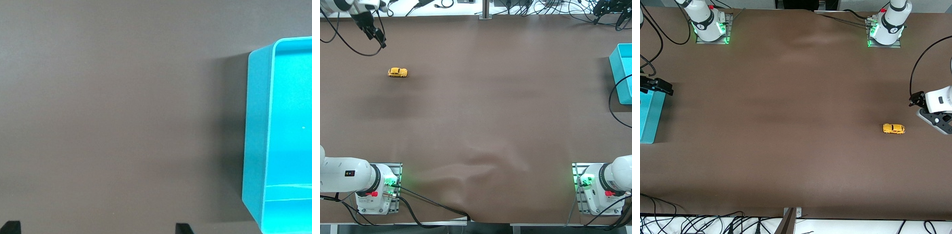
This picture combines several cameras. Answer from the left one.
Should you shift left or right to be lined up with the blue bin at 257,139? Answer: right
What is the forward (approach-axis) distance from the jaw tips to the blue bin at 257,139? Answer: 292 millimeters
